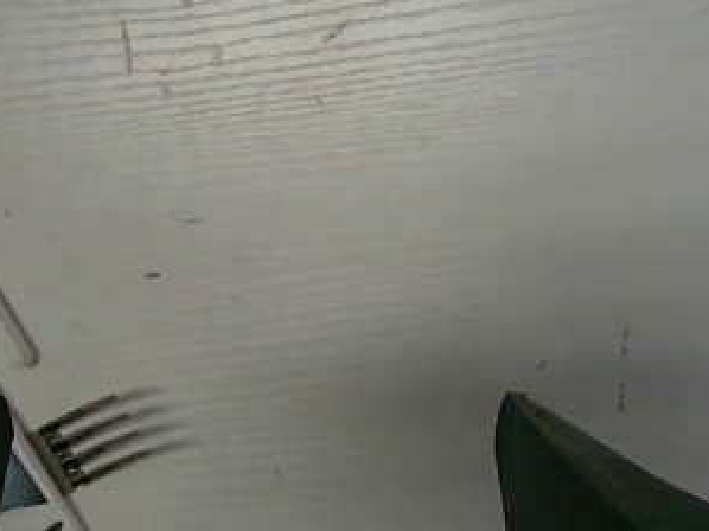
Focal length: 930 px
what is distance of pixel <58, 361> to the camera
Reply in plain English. Approximately 11.7 inches.
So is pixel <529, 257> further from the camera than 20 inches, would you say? no
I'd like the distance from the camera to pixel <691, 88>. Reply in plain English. Around 10.2 inches.
